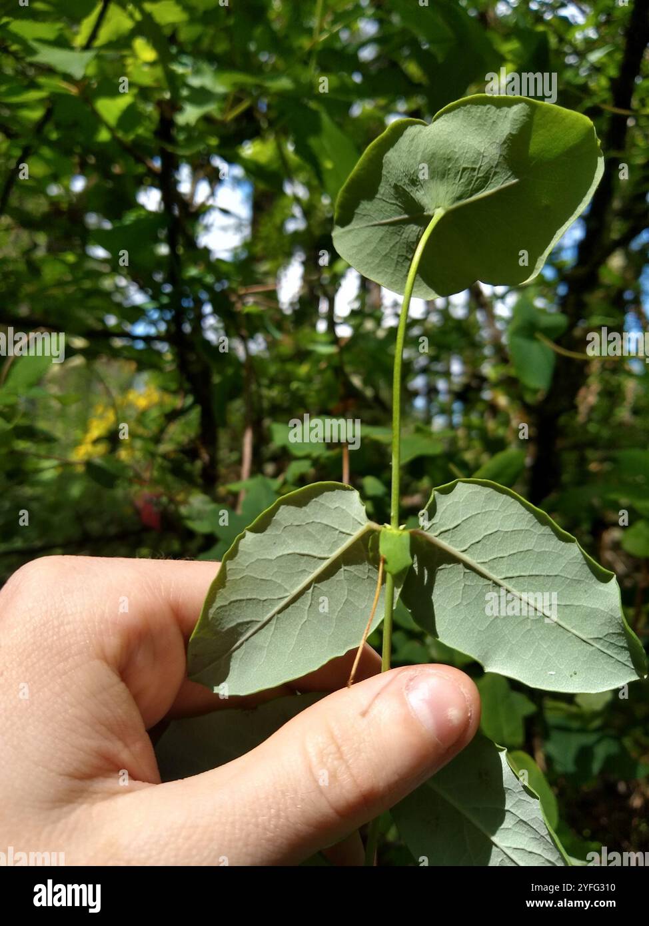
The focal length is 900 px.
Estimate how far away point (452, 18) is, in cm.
25.3
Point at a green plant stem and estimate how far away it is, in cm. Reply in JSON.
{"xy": [397, 482], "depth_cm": 18.4}
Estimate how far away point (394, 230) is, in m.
0.196
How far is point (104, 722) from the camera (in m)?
0.219
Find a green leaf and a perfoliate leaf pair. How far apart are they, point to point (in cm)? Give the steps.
Green leaf: pixel (474, 190), depth: about 18.6 cm
Perfoliate leaf pair: pixel (447, 591), depth: about 18.9 cm
Difference in the image plane: about 8.3 cm
Depth difference = 18.9 - 18.6 = 0.3 cm
Total distance = sqrt(difference in the image plane^2 + depth difference^2) = sqrt(8.3^2 + 0.3^2) = 8.3 cm
